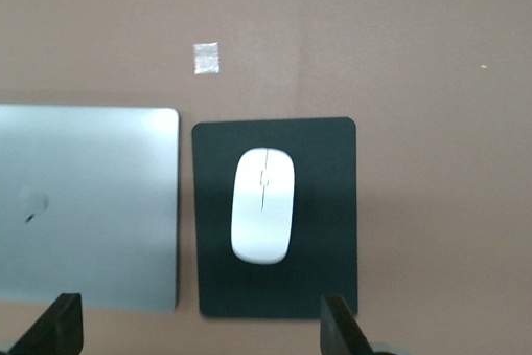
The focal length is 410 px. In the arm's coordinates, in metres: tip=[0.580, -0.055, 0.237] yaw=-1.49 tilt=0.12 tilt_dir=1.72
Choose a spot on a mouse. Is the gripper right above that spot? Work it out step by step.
Mouse: pixel (262, 203)
Going straight down, the gripper lands at: (246, 190)
Offset right in the image ≈ 0.017 m
Offset up in the image ≈ -0.013 m
Image right, in the arm's axes = (cos(yaw), sin(yaw)) = (cos(-1.49), sin(-1.49)) = (0.081, -0.997)
Image up, in the arm's axes = (-sin(yaw), cos(yaw)) = (0.997, 0.081)
Move = offset right × image right + offset up × image up = 0.017 × (0.081, -0.997) + (-0.013) × (0.997, 0.081) = (-0.012, -0.018) m
Goal = tip + move = (0.580, -0.055) + (-0.012, -0.018) = (0.568, -0.073) m
Distance to move = √((-0.012)² + (-0.018)²) = 0.022 m
Lined up (within 0.02 m)? 0.022 ≥ 0.02, so no
